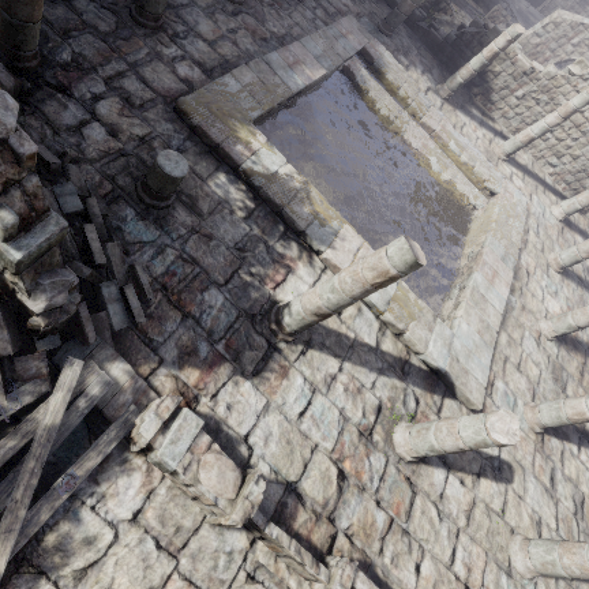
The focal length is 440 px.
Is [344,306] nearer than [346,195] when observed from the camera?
Yes

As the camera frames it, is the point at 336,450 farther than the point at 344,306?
Yes

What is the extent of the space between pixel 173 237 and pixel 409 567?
7.10 meters

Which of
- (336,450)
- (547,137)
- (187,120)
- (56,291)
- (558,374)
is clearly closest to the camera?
(56,291)

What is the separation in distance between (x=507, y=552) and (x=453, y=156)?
11.8m

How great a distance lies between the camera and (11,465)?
210 inches

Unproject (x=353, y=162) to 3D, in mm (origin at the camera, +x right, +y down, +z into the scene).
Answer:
(1685, -3829, 12375)

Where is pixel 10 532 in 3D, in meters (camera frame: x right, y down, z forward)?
(-3.20, 2.64, 4.98)

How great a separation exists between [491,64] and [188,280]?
57.0 feet

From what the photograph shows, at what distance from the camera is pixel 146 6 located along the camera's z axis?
893 cm

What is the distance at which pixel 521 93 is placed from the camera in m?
18.4

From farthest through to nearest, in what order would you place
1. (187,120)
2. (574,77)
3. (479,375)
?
(574,77)
(479,375)
(187,120)

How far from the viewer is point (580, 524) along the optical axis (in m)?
11.6

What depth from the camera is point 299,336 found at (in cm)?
839

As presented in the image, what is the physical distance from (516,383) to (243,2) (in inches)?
512

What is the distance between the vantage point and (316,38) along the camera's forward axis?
12662 mm

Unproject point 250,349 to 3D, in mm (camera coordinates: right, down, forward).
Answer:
(-804, 942, 7813)

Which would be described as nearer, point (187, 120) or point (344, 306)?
point (344, 306)

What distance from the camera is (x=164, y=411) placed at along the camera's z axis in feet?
19.3

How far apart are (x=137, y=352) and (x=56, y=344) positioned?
1187mm

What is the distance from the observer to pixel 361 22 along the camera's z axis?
632 inches

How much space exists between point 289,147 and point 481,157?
28.9 ft

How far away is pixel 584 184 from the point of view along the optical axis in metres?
19.7
